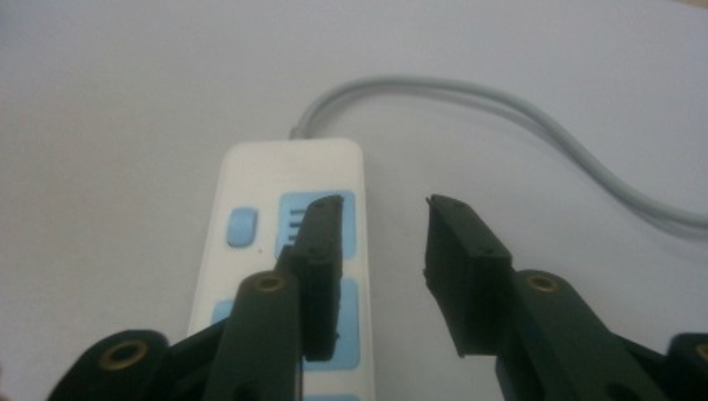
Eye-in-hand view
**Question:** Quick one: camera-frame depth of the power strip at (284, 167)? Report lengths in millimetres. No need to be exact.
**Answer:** approximately 175 mm

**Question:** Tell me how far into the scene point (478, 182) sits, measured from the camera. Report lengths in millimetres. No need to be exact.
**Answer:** approximately 200 mm

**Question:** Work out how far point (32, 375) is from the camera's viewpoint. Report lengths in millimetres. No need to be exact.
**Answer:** approximately 156 mm

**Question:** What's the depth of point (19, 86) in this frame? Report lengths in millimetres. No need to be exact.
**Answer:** approximately 249 mm

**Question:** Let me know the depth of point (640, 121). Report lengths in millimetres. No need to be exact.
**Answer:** approximately 221 mm

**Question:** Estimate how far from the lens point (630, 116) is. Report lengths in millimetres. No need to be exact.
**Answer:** approximately 223 mm

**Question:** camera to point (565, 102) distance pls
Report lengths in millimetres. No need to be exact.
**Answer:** approximately 230 mm

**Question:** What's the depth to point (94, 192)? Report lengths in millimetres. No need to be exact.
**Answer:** approximately 202 mm

